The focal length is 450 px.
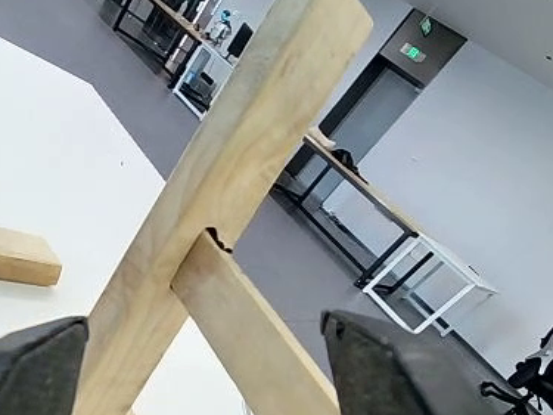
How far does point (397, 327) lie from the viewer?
8.2cm

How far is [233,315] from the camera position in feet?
0.539

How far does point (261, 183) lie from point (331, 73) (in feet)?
0.157

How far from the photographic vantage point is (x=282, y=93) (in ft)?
0.564

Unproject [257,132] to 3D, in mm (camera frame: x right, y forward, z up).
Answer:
(-8, 173, 27)

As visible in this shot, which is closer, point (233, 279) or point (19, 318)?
point (233, 279)

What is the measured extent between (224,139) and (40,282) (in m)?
0.201

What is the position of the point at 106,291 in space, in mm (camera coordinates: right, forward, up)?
(-74, 184, -36)

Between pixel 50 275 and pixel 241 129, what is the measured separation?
202 millimetres

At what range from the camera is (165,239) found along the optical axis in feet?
0.566

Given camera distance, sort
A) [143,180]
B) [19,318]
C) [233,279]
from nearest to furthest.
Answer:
[233,279], [19,318], [143,180]

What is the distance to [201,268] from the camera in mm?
176

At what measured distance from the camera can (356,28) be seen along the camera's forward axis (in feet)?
0.593

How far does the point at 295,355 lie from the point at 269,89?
0.094 meters

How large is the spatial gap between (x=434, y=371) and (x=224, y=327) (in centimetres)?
10.8

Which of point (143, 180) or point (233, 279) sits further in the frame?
point (143, 180)

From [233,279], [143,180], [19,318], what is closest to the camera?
[233,279]

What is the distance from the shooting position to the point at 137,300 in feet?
0.580

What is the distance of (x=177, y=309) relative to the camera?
193 millimetres

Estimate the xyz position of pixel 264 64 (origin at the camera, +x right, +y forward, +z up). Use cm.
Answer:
(-0.5, 16.6, 4.9)

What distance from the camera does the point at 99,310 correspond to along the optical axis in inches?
7.25

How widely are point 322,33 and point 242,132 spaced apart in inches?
1.67
